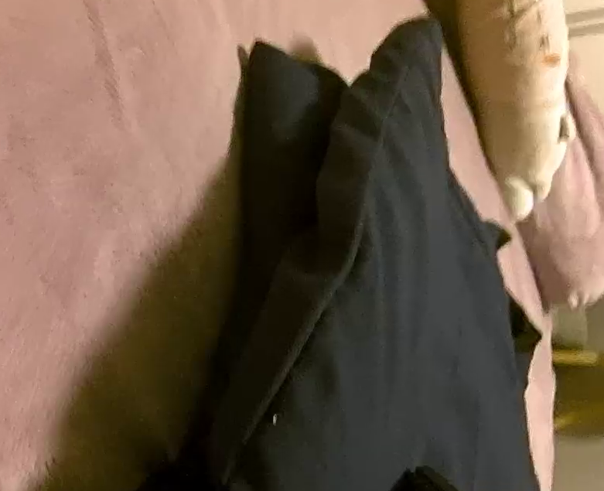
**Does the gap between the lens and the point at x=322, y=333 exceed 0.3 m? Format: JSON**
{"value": false}

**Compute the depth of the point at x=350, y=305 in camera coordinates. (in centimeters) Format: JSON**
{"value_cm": 15.6}

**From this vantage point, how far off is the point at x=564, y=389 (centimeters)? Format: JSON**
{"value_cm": 248.8}

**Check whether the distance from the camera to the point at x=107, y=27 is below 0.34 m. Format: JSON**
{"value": true}

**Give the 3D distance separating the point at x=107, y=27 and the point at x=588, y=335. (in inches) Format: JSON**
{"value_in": 116.9}

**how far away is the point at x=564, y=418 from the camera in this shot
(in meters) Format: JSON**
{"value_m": 2.334}

